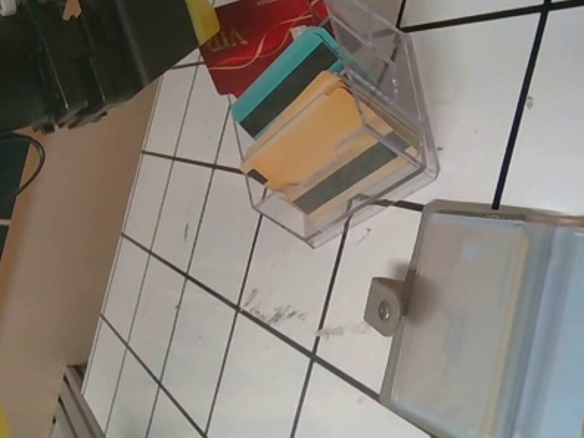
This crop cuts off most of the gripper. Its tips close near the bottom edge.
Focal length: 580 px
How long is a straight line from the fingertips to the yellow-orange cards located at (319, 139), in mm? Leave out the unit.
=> 229
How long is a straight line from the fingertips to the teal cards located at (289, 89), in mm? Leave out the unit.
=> 253
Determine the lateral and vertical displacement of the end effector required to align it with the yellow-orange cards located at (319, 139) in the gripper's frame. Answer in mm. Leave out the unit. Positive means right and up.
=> (17, -32)
